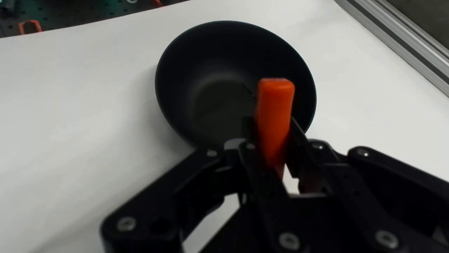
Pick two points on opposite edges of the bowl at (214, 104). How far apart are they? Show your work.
Real size ~ 19.0 cm
Opposite edges: (156, 95), (308, 67)
Apparent size = sqrt((308 - 156)**2 + (95 - 67)**2) = 155 px
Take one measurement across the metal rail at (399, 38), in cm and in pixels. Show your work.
Real size ~ 7.1 cm
Opposite edges: (391, 48), (413, 22)
Apparent size = sqrt((413 - 391)**2 + (48 - 22)**2) = 34 px
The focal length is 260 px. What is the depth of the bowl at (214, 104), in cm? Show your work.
Distance from the camera = focal length * real size / apparent size = 260 * 19.0 / 155 = 31.9 cm
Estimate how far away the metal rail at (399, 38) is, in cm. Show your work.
Distance from the camera = focal length * real size / apparent size = 260 * 7.1 / 34 = 54.3 cm
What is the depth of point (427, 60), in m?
0.485
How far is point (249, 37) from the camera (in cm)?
35.4
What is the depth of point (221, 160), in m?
0.121
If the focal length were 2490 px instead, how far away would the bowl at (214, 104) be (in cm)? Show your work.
Distance from the camera = focal length * real size / apparent size = 2490 * 19.0 / 155 = 305.2 cm
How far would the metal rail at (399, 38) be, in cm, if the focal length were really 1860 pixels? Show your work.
Distance from the camera = focal length * real size / apparent size = 1860 * 7.1 / 34 = 388.4 cm
